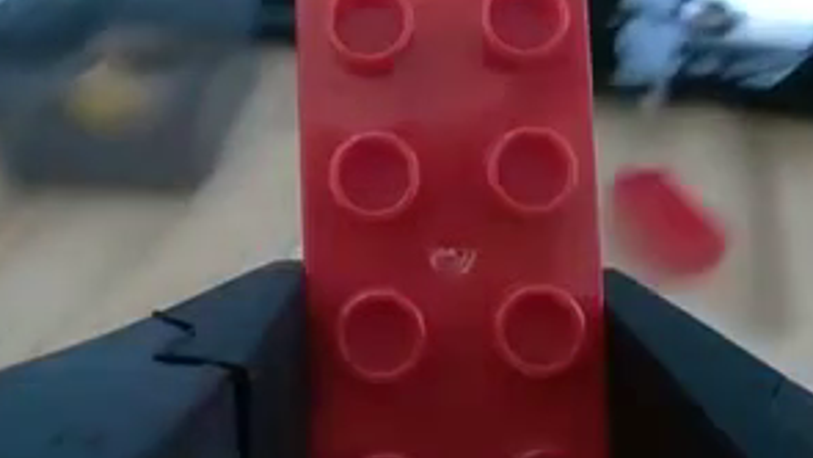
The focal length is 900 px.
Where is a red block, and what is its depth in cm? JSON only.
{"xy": [450, 235], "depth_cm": 9.5}
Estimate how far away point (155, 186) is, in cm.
50.0
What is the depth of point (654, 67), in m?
0.589
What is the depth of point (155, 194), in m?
0.507
